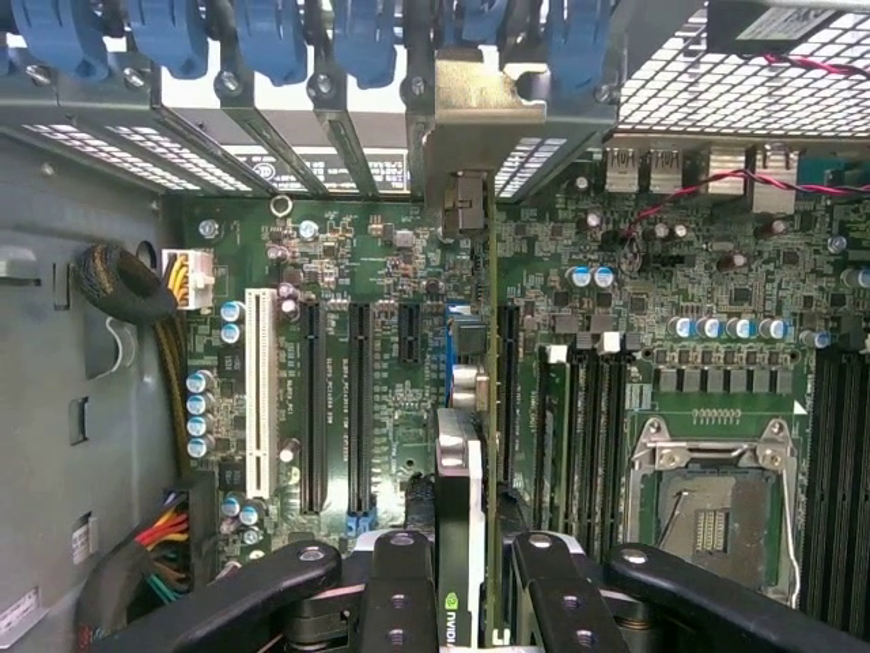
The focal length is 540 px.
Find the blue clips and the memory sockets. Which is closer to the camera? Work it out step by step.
Blue clips: pixel (271, 34), depth ≈ 10.2 cm
Memory sockets: pixel (583, 410), depth ≈ 23.2 cm
Compare the depths: 10.2 < 23.2
Answer: blue clips
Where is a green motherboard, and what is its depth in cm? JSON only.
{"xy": [396, 271], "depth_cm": 22.8}
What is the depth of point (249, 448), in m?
0.218
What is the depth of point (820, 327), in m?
0.234
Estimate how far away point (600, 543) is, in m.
0.236
